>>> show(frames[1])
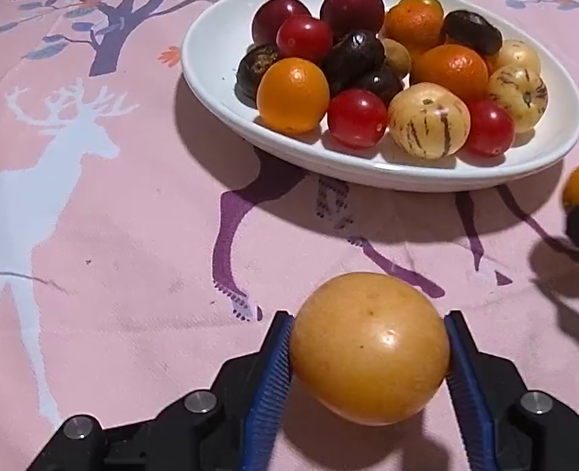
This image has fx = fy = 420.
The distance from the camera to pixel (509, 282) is 17 cm.
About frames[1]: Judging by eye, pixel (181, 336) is 15 cm from the camera.
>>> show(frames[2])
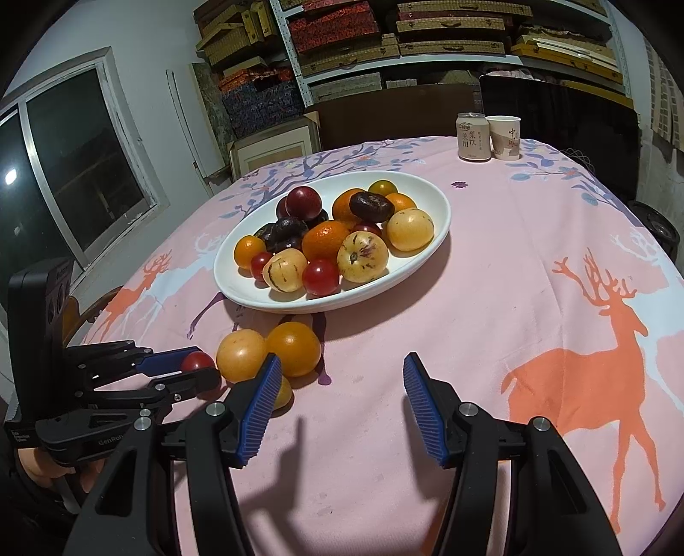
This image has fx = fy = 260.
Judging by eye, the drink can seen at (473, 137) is 37 cm from the camera.
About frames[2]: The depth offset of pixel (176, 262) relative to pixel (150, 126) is -57 cm.
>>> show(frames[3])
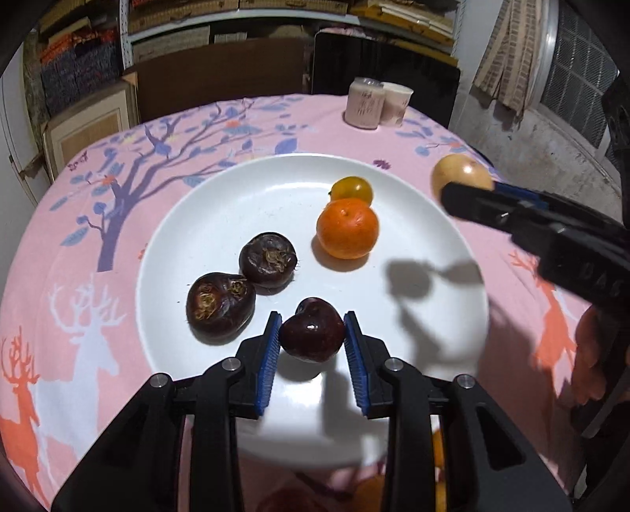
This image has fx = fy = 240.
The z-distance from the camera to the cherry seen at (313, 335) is 10 cm.
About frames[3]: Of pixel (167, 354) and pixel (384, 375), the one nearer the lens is pixel (384, 375).
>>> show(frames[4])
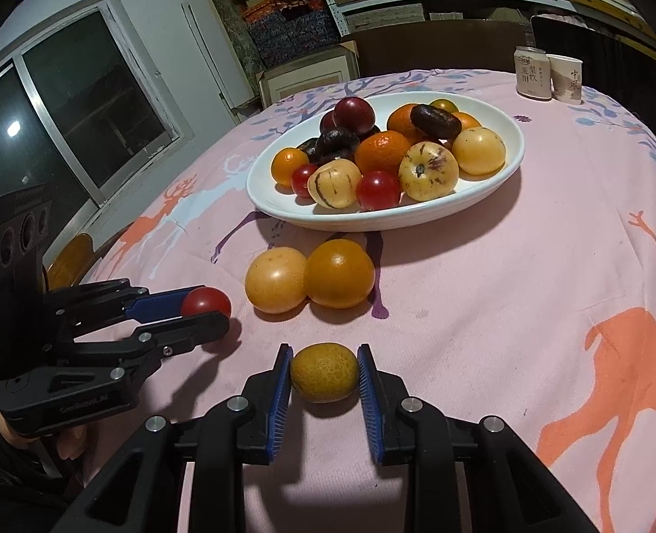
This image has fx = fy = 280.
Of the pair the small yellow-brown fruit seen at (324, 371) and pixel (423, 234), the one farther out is pixel (423, 234).
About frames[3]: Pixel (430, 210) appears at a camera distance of 21 cm.
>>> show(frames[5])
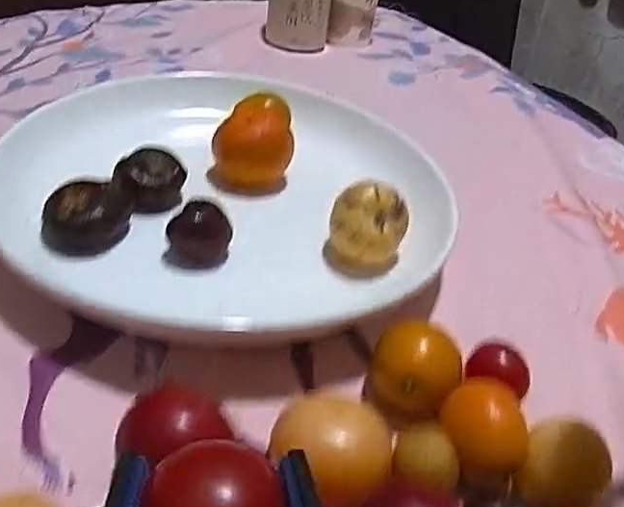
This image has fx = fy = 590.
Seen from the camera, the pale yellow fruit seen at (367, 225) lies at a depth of 28 cm.
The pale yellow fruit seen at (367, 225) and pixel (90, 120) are 20 cm apart.
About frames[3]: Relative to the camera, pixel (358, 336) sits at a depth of 9 cm.
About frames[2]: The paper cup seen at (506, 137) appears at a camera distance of 35 cm.
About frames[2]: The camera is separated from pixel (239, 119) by 139 cm.
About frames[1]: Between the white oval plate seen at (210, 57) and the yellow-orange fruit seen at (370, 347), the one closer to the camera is the yellow-orange fruit.
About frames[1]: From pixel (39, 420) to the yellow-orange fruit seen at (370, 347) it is 12 cm.
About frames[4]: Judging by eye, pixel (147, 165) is 109 cm from the camera.
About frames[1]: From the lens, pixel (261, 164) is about 21 cm away.
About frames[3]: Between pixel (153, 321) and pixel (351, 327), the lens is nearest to pixel (351, 327).
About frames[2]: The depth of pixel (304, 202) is 26 cm.
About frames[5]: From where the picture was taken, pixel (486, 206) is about 39 cm away.
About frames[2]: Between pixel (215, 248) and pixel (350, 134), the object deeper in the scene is pixel (350, 134).
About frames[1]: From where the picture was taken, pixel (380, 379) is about 10 cm away.
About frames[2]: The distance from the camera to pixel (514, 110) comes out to 86 cm.
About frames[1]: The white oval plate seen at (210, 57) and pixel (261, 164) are 9 cm apart.
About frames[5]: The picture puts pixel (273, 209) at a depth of 34 cm.
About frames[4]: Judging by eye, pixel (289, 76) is 128 cm from the camera.
